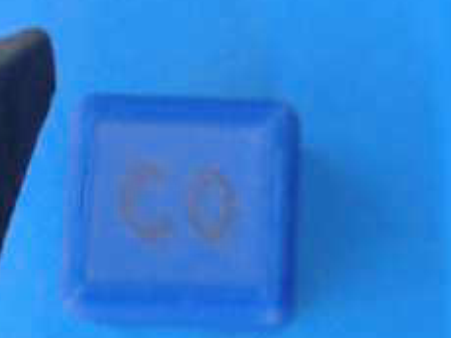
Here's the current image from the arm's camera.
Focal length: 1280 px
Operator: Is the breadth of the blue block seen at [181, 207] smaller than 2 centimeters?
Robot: No.
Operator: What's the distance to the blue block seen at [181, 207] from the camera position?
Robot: Approximately 0.222 meters.
